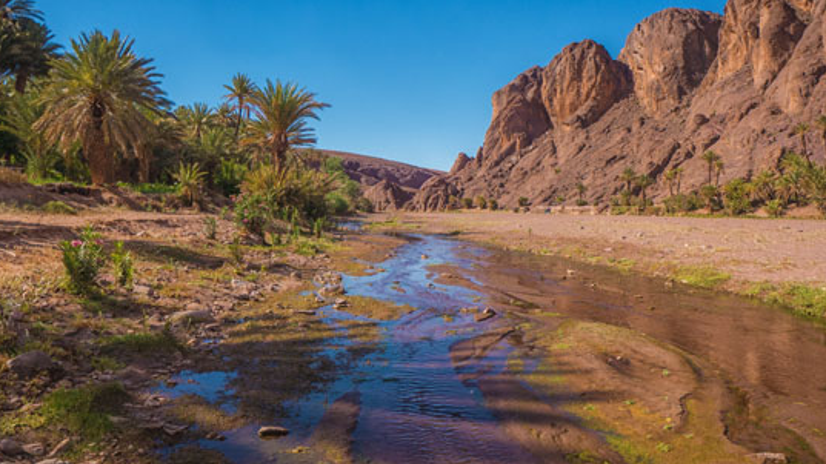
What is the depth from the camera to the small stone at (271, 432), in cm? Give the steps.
Edges: (257, 431), (290, 431)
Actual size across the view ≈ 31.0 cm
Size in pixels = 290 - 257 = 33 px
Focal length ≈ 430 px
Distance = focal length · actual size / size in pixels = 430 · 31.0 / 33 = 403.9 cm
